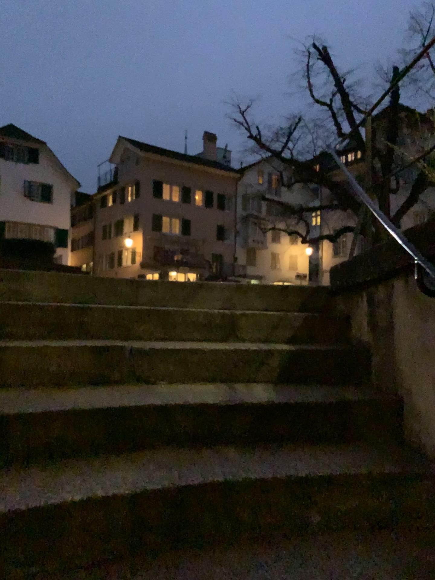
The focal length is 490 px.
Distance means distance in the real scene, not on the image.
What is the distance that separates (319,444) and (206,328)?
84 centimetres

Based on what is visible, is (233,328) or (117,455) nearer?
(117,455)

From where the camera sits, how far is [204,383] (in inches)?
78.9

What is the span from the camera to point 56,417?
155 centimetres

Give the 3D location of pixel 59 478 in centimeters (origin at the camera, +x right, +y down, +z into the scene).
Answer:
(-45, 56, 140)

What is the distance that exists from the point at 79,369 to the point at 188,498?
2.36 feet

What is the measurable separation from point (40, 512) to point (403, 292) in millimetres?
1474

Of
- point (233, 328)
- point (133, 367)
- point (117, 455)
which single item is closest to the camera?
point (117, 455)

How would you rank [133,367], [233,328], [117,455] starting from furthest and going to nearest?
[233,328] → [133,367] → [117,455]

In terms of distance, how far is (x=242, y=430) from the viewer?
5.89 ft

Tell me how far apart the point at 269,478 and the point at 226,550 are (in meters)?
0.24

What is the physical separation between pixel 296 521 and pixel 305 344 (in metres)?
1.06

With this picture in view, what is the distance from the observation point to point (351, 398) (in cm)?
197

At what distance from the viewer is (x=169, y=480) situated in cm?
140

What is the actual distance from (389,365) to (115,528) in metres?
1.27

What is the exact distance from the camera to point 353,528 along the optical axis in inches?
58.2

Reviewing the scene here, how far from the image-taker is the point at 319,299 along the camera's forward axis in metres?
2.86

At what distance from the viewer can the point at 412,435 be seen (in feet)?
5.96

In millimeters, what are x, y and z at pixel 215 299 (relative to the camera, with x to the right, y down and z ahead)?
(-8, 87, 2758)

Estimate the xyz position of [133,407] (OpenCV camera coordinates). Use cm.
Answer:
(-28, 42, 166)

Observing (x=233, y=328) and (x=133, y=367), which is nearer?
(x=133, y=367)

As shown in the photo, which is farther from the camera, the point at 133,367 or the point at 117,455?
the point at 133,367

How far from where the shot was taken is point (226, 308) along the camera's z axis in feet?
8.77
